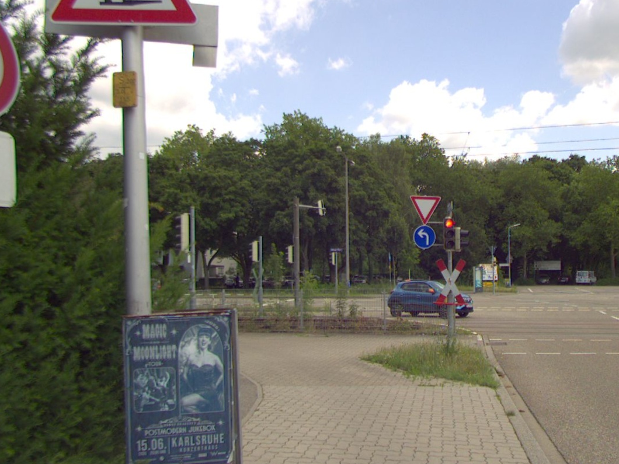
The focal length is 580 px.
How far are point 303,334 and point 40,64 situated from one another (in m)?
13.8

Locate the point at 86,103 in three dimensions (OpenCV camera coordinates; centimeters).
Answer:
(-133, -74, 372)

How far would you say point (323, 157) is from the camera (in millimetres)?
60292

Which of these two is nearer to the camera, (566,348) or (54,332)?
(54,332)

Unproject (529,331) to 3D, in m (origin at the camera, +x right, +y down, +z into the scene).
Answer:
(6.41, 2.79, 16.19)

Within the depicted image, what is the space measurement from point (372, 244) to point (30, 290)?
5586 cm

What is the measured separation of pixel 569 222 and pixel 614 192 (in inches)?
283

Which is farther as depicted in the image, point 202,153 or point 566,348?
point 202,153

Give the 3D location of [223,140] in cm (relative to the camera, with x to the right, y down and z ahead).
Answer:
(-897, -923, 6370)

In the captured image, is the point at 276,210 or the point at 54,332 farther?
the point at 276,210

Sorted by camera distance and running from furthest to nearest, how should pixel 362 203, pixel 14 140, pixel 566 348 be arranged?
1. pixel 362 203
2. pixel 566 348
3. pixel 14 140

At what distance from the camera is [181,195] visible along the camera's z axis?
54.1 m

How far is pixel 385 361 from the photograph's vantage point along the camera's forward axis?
10222 millimetres

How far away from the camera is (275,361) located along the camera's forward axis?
34.7ft

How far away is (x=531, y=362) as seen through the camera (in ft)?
33.8

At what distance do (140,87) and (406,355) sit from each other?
7.38 meters

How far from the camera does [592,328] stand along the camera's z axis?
1685 cm

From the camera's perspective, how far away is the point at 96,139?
3.91 meters

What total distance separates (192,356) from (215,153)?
5228 centimetres

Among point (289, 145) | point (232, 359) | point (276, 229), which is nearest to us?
point (232, 359)

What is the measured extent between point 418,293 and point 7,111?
20968mm

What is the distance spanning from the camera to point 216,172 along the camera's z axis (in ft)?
184

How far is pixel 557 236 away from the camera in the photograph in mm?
76532
